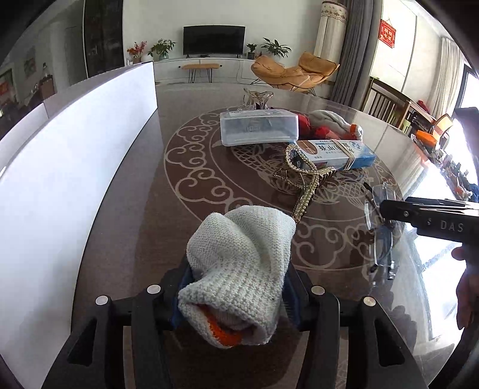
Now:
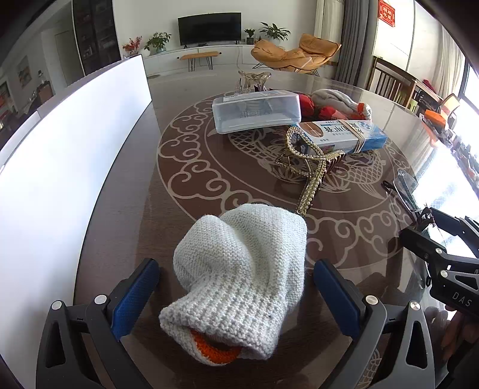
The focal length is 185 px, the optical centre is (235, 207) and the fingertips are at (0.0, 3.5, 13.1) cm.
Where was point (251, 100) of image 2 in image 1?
[254, 118]
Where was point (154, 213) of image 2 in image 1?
[162, 213]
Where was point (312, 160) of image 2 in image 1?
[306, 175]
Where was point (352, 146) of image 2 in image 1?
[343, 164]
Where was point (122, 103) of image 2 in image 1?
[131, 108]
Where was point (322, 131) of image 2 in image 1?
[316, 149]
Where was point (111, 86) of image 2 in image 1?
[122, 90]
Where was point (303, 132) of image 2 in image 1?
[300, 149]
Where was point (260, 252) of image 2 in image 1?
[260, 243]
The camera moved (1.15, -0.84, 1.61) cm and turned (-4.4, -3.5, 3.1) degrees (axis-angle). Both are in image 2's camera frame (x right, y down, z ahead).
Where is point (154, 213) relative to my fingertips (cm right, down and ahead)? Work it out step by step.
Same point in image 1: (162, 213)
Lens distortion: small
With the camera's turn undone = (162, 213) rotated by (4.4, 3.5, -3.1) degrees = (175, 202)
Shift in x = 175 - 154 = 21 px
Pixels from centre = 175 - 235 = -60 px
Depth = (focal length × move right - pixels from centre × move ahead) / shift = (185 × 1.15 - (-60) × 1.61) / 21 = (212.75 - (-96.6)) / 21 = 309.35 / 21 = 14.7 cm
Right of the camera ≈ -6.9 cm
Down from the camera ≈ 0.5 cm
From the fingertips = (right, down, depth) - fingertips = (-6.9, 0.5, 14.7) - (0.0, 3.5, 13.1) = (-6.9, -3.0, 1.6) cm
Would closing now pinch that exact spot? no
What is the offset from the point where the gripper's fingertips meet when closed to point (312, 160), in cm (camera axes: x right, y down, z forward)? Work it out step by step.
Same point in image 1: (306, 175)
Lens distortion: small
With the camera's turn undone = (306, 175) rotated by (4.4, 3.5, -3.1) degrees = (318, 155)
Shift in x = 318 - 312 = 6 px, too small to triangulate
Depth by eye ≈ 13.9 cm
Right of the camera ≈ 6.3 cm
Down from the camera ≈ -3.9 cm
From the fingertips = (right, down, depth) - fingertips = (6.3, -3.9, 13.9) - (0.0, 3.5, 13.1) = (6.3, -7.4, 0.8) cm
Would closing now pinch that exact spot? no
